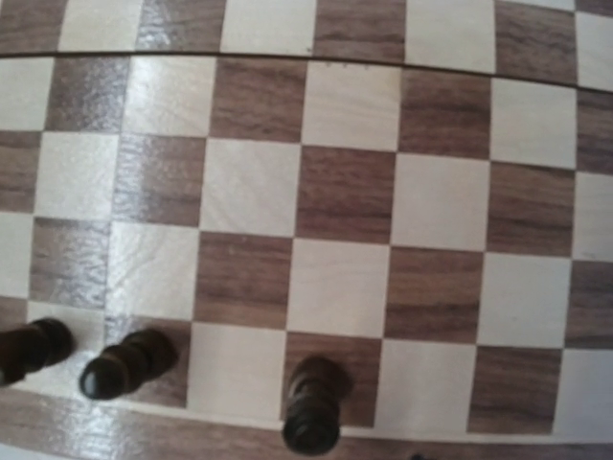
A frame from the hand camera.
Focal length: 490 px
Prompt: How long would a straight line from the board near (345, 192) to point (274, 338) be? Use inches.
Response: ~2.0 in

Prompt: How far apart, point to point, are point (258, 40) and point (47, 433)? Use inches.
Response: ~6.1 in

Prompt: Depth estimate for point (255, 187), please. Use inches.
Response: ~6.1 in

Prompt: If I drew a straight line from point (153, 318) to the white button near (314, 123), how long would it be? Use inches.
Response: This photo doesn't show any white button.

